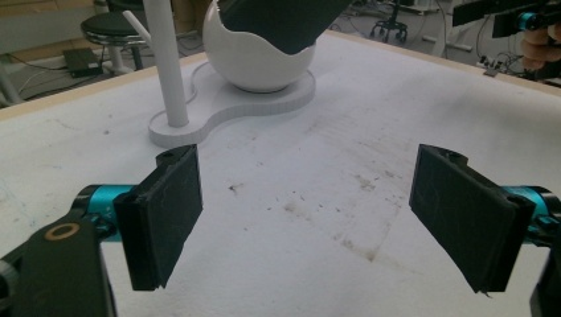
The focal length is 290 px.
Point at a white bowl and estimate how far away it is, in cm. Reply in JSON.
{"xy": [252, 64], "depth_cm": 30.9}
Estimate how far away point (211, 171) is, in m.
0.253
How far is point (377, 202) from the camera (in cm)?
23.8
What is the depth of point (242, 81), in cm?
33.1
